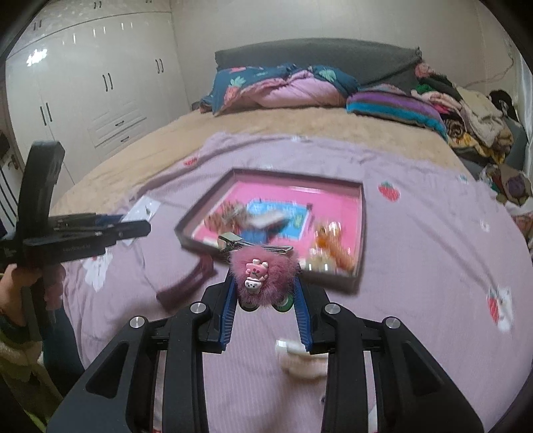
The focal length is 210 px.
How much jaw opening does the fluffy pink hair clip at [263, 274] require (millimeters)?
Approx. 30 mm.

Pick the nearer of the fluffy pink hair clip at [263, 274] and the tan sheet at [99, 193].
The fluffy pink hair clip.

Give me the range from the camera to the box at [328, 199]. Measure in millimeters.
Approx. 407 mm.

